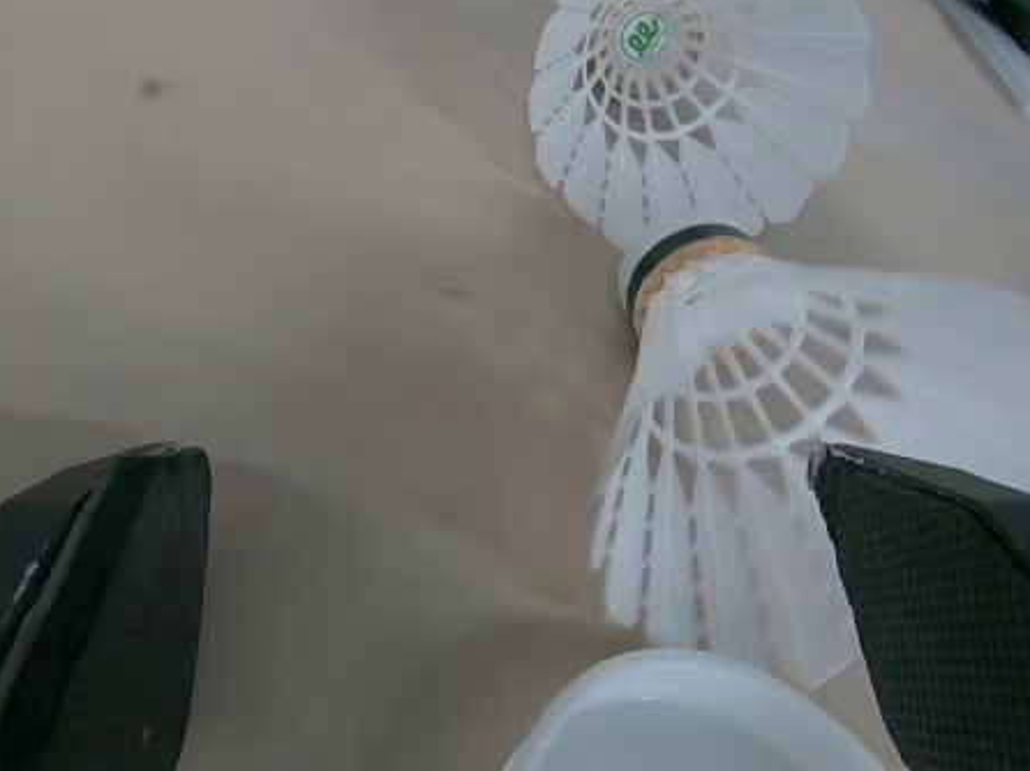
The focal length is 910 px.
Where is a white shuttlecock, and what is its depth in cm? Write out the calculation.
Position in the image: (700, 65)
Edge pixels: (532, 93), (866, 51)
Span in the image = √((866 - 532)² + (93 - 51)²) = 337 px
Real span ≈ 6.3 cm
Distance = focal length · real span / span in the image = 910 · 6.3 / 337 = 17.0 cm
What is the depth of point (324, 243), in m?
0.136
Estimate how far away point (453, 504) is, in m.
0.121
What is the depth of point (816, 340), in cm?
12.8
